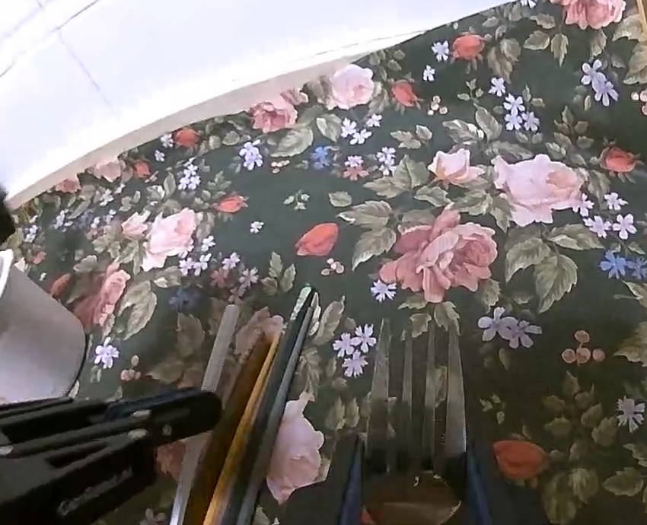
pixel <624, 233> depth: 21cm
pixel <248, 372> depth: 25cm
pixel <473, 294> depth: 22cm
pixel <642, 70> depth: 20cm
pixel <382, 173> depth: 30cm
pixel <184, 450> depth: 23cm
